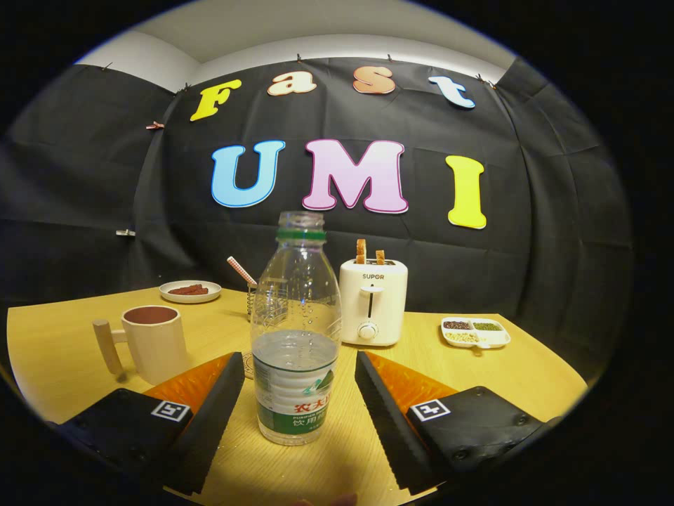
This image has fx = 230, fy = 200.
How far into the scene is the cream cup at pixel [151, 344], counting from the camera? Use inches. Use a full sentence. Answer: The estimated depth of the cream cup at pixel [151, 344] from the camera is 7.2 inches.
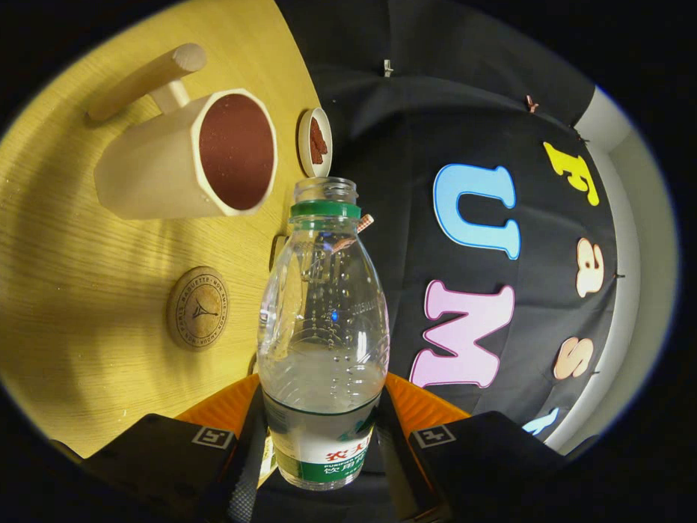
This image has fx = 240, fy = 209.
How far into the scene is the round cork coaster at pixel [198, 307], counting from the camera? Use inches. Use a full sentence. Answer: The estimated depth of the round cork coaster at pixel [198, 307] from the camera is 8.3 inches.
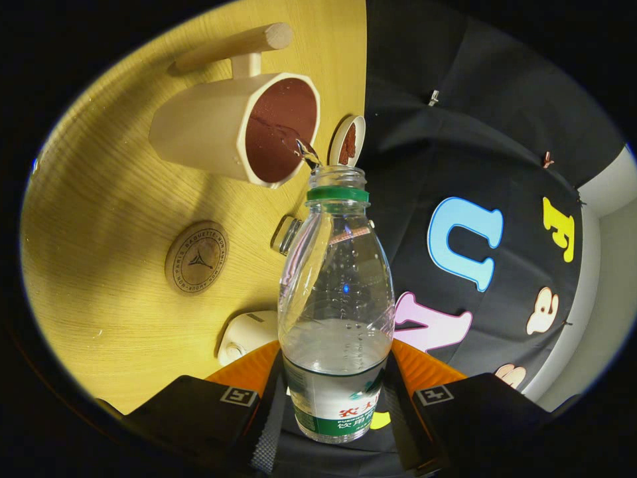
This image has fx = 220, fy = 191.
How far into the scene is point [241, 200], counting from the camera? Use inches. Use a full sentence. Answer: The estimated depth of point [241, 200] from the camera is 11.0 inches.
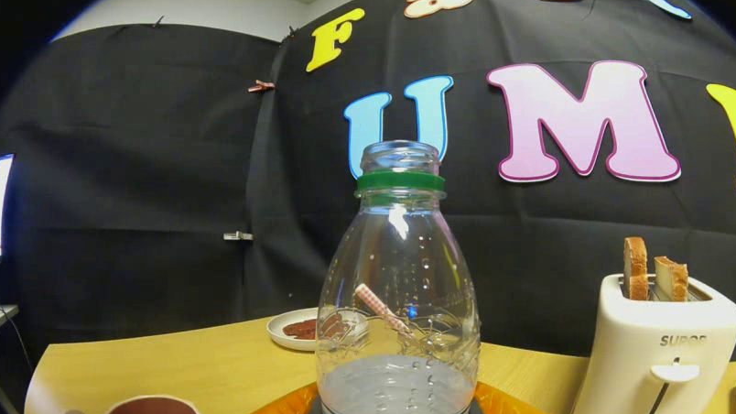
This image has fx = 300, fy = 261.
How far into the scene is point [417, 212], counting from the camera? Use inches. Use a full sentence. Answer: The estimated depth of point [417, 212] from the camera is 4.0 inches.
